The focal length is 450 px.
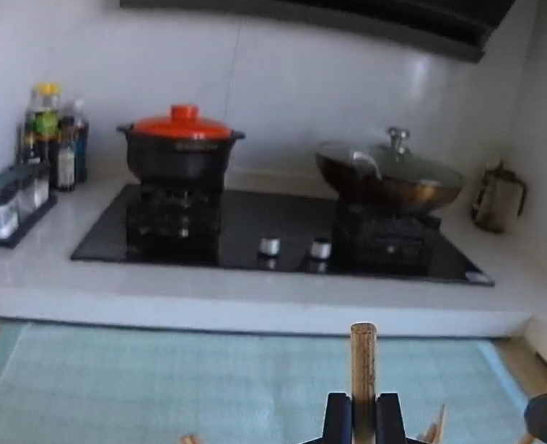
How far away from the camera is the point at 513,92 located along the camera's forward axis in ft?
3.597

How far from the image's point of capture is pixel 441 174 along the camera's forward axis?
80.9 centimetres

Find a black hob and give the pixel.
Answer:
(282, 241)

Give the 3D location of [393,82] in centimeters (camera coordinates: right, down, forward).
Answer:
(29.3, -36.7, 108.2)

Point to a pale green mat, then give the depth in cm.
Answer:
(232, 378), 52.9 cm

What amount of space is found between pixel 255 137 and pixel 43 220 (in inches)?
21.49

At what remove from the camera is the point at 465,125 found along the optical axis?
3.684ft

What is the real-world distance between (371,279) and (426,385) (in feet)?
0.705

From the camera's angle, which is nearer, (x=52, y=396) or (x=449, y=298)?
(x=52, y=396)

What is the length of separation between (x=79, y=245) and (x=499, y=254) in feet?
2.849

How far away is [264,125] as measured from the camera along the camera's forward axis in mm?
1099

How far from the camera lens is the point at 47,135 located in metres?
0.901

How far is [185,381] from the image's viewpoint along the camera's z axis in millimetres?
513

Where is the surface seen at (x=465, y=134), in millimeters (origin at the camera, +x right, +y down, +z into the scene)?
(512, -255, 1131)

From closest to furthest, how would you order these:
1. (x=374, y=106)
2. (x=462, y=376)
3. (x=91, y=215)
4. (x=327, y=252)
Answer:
(x=462, y=376) < (x=327, y=252) < (x=91, y=215) < (x=374, y=106)

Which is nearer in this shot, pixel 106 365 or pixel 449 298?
pixel 106 365

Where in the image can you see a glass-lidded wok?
(394, 174)

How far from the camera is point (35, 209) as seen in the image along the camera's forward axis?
80.6cm

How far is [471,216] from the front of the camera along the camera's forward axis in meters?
1.175

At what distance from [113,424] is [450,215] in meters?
1.001

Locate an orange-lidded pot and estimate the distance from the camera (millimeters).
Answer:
[180,143], 754 millimeters
